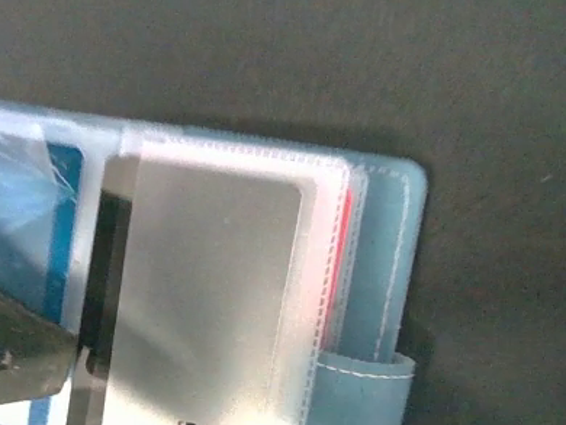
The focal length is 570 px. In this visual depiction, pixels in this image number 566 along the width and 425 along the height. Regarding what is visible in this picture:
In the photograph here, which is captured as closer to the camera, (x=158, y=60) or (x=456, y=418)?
(x=456, y=418)

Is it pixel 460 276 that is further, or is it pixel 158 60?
pixel 158 60

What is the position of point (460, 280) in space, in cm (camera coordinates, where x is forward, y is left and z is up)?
(12.3, -3.9, -1.5)

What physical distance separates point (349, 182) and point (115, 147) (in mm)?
62

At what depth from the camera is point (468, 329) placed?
121 mm

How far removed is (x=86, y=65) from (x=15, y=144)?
0.03 meters

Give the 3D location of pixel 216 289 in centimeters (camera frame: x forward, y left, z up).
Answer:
(13.7, 1.6, -1.9)

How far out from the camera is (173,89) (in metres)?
0.15

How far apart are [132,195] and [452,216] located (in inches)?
3.09

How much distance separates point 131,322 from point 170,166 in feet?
0.13

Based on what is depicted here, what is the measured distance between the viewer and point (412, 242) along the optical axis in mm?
125

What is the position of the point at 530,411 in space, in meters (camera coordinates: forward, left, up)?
(0.116, -0.053, -0.042)

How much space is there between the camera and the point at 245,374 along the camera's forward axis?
133mm

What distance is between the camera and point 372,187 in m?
0.13

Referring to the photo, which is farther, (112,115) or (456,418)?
(112,115)

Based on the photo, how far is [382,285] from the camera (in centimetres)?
12.5

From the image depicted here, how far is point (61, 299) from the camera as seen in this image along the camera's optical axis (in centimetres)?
15.0

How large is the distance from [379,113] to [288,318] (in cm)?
5.1

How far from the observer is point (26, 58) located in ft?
0.54

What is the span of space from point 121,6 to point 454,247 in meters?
0.11

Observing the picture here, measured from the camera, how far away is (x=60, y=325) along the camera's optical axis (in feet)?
0.47
